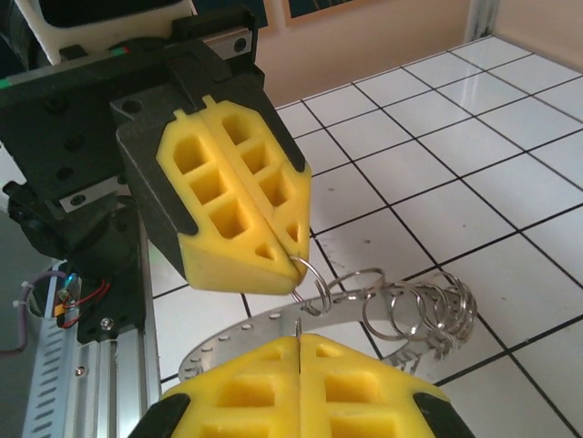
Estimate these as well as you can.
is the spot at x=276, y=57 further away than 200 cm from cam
No

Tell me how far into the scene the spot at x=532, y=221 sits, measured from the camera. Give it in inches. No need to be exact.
It's about 15 in away.

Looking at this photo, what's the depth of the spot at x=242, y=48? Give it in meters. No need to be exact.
Close to 0.15 m.

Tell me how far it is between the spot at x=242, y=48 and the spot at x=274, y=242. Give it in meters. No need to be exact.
It's about 0.09 m.

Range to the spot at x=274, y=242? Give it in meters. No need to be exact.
Approximately 0.11 m.

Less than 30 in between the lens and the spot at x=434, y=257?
Yes

